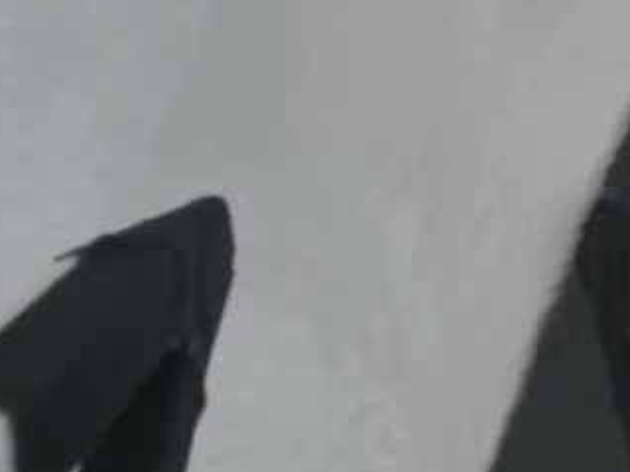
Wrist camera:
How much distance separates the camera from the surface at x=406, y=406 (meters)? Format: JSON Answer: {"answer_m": 0.223}
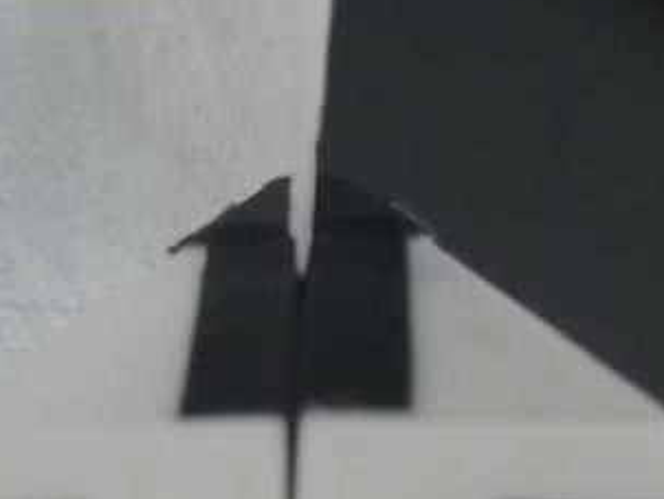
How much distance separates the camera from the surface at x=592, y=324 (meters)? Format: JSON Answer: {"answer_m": 0.239}
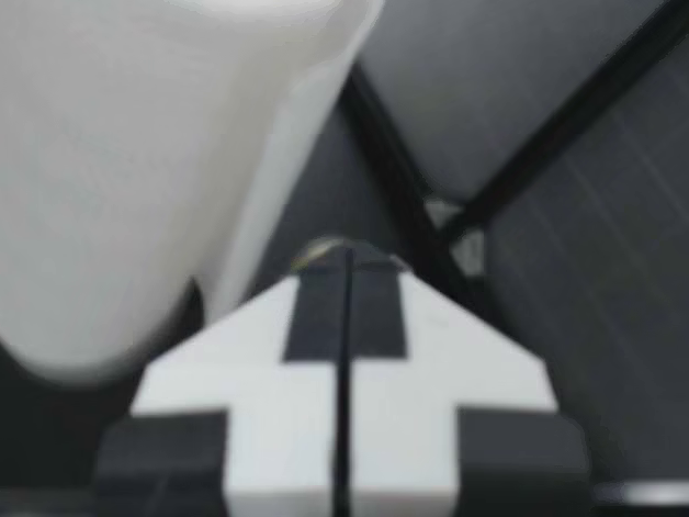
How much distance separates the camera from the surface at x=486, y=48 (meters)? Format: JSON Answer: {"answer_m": 0.611}
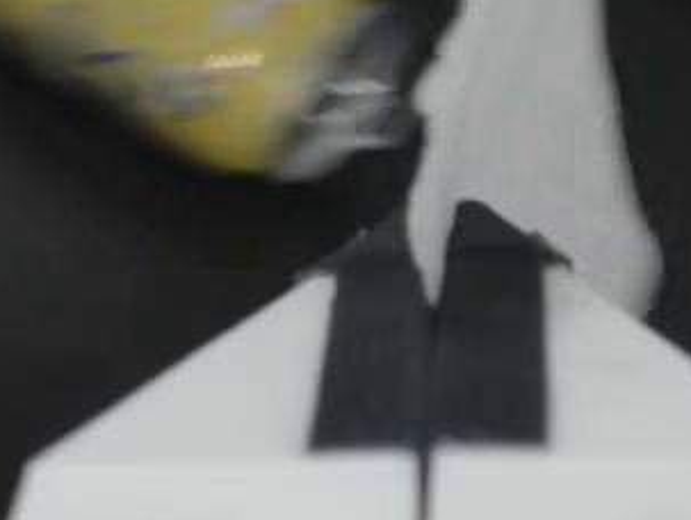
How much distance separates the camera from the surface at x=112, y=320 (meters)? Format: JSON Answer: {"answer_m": 0.369}
